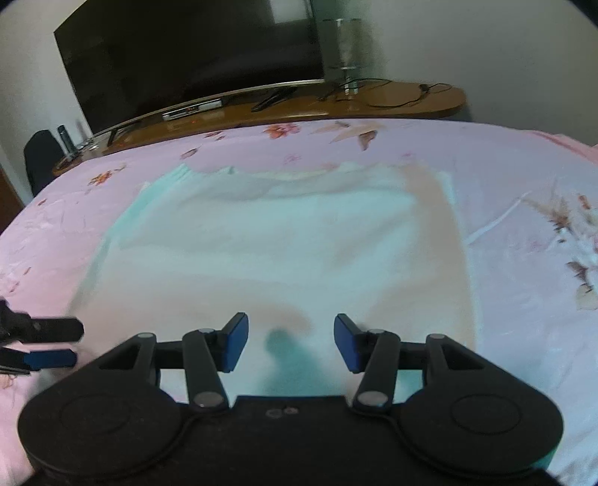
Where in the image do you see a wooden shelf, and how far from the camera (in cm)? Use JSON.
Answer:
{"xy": [372, 111], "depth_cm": 65.7}

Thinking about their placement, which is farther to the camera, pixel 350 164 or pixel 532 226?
pixel 350 164

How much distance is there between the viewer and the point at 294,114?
2.349 feet

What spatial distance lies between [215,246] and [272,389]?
148 mm

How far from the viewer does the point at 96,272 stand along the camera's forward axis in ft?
0.864

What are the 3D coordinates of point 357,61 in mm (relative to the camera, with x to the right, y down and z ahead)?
(222, -688, 789)

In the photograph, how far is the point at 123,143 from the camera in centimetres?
95.5

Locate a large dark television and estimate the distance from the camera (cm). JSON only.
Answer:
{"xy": [186, 56], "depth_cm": 73.8}

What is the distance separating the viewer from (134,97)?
2.870 ft

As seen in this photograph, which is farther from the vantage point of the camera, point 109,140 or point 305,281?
point 109,140

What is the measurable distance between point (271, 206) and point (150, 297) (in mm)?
152

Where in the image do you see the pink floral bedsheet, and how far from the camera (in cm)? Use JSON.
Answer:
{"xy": [523, 179], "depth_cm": 26.3}

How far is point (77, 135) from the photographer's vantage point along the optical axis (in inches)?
54.20

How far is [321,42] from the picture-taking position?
0.665 meters

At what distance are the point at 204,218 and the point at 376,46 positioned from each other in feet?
3.217

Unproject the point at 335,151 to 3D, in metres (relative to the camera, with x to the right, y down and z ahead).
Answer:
(0.055, -0.143, 0.358)

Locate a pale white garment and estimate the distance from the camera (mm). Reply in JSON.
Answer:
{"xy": [276, 246], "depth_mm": 244}

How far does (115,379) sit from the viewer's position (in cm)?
5.5

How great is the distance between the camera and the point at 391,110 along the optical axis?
65.6 cm

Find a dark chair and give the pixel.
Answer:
[40, 157]

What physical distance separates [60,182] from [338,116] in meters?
0.795

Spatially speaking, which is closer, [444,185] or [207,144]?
[444,185]
